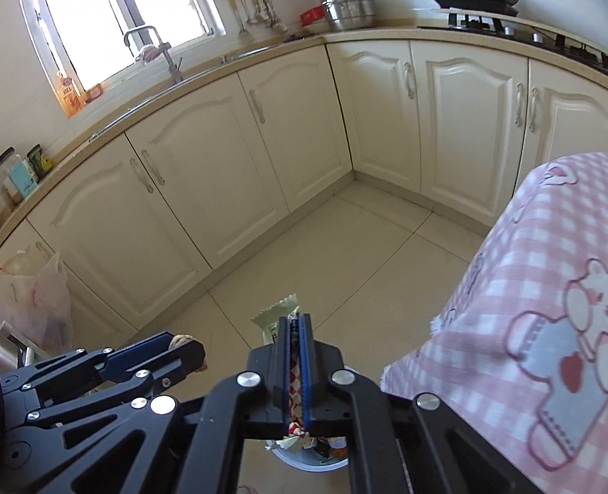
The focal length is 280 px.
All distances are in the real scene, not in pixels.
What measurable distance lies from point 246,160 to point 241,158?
0.072ft

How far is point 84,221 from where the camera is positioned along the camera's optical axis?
651 millimetres

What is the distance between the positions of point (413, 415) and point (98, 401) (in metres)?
0.116

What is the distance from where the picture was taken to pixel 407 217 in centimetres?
114.9

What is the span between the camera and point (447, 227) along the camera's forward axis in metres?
1.053

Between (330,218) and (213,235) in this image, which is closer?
(213,235)

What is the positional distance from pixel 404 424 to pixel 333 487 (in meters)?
0.739

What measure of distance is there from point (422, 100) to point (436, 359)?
3.032 feet

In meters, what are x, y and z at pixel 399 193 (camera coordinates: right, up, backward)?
(0.455, 0.256, -1.234)

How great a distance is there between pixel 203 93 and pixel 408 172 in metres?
0.864

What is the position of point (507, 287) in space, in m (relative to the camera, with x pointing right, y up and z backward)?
(0.121, -0.022, -0.129)

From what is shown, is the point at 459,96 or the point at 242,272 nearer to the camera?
the point at 459,96

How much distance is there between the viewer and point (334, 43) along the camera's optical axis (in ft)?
2.888

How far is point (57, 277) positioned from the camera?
0.574 metres

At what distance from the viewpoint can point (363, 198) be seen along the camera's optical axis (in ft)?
4.312

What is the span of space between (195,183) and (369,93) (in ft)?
2.490

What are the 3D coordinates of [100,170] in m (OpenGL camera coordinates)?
(-0.600, 0.236, -0.627)

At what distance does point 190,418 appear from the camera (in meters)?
0.062

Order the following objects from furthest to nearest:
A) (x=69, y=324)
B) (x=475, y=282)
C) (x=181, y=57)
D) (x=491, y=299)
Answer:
(x=181, y=57)
(x=69, y=324)
(x=475, y=282)
(x=491, y=299)

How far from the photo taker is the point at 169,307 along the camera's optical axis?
101.3 cm

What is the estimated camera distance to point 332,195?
4.518 ft

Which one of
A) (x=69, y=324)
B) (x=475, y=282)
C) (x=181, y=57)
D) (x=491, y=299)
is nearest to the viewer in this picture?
(x=491, y=299)

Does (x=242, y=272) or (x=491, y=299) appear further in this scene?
(x=242, y=272)
